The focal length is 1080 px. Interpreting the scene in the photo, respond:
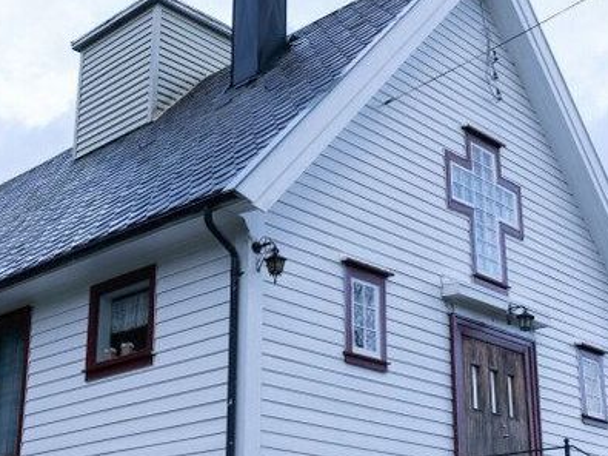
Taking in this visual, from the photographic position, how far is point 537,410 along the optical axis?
13.0 meters

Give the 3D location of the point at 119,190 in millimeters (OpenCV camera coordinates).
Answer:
(-2176, -445, 12792)

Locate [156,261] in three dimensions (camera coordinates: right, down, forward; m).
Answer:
(-1.47, 0.33, 10.82)

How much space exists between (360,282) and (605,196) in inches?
214

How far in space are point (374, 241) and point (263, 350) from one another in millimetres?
2242

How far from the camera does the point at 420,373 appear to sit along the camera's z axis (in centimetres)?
1148

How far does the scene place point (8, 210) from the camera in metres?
17.8

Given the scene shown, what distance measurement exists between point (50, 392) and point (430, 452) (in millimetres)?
4113

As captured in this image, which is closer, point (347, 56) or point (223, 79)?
point (347, 56)

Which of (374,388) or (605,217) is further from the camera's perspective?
(605,217)

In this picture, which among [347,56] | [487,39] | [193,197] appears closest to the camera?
[193,197]

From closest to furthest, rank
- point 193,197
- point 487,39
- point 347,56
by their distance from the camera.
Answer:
point 193,197 → point 347,56 → point 487,39

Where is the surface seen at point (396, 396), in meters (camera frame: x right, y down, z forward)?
(0.95, 1.72, 11.06)

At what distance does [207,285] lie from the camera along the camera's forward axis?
10.1 meters

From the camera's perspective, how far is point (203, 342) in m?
9.97

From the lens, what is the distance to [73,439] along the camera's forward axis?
11099mm

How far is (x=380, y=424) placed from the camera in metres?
10.8

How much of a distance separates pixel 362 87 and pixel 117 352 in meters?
3.70

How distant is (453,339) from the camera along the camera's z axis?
474 inches

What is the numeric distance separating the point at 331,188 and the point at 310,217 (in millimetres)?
515

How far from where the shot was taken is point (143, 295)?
36.2 ft

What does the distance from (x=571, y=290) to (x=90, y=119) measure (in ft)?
27.7

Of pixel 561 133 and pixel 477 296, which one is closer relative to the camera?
pixel 477 296
